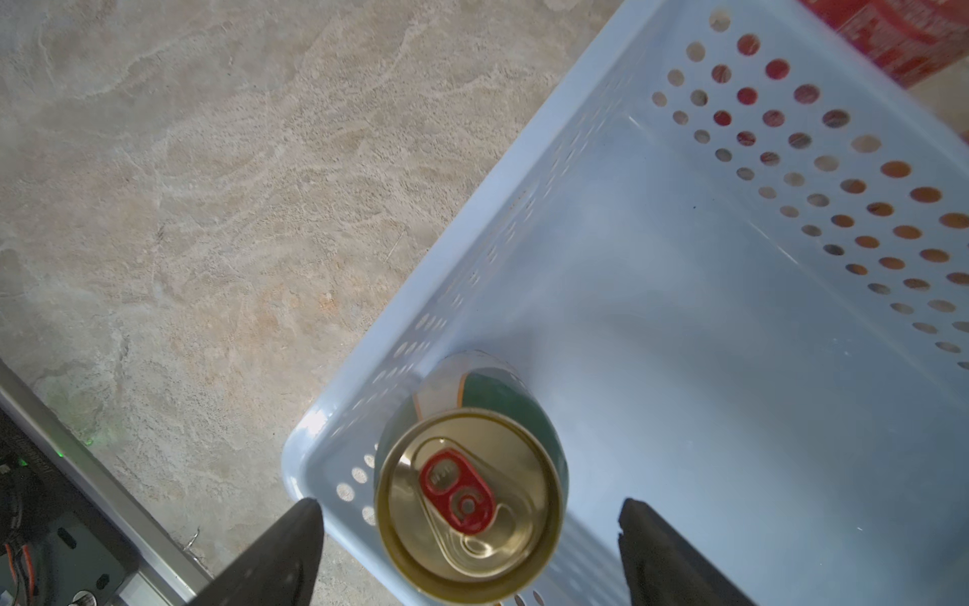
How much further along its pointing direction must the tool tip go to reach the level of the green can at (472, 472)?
0.008 meters.

